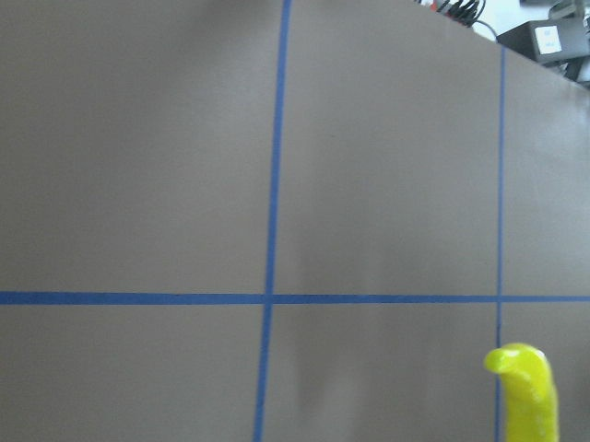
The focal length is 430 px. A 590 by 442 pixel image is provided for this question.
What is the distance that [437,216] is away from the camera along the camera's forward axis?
56.0 cm

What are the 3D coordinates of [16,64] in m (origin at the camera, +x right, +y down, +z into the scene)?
(-0.223, -0.126, 0.340)

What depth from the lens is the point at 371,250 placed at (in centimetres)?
50.3

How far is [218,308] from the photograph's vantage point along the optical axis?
0.410 meters

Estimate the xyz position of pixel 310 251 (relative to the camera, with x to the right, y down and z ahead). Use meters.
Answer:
(0.016, 0.032, 0.463)

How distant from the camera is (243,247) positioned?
1.397ft

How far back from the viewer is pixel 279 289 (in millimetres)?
443

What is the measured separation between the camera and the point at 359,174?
50.1 cm

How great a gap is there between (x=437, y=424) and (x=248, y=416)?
264mm

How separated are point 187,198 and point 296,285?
145 mm

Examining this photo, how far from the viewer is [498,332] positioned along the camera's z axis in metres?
0.606

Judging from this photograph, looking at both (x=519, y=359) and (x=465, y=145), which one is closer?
(x=519, y=359)

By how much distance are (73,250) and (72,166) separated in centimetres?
7.1

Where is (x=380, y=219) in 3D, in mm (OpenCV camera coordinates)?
(102, -4, 513)

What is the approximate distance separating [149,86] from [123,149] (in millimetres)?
64

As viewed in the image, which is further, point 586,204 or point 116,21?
point 586,204

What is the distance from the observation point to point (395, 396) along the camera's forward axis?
51.0 centimetres

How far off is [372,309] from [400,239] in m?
0.093

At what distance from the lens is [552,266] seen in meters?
0.680

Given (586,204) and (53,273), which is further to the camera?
(586,204)

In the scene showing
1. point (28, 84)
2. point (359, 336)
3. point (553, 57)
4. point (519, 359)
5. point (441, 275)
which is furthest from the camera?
point (553, 57)

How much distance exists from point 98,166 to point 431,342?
43.4 cm

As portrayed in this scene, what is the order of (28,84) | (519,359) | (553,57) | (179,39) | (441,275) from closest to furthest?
1. (28,84)
2. (519,359)
3. (179,39)
4. (441,275)
5. (553,57)
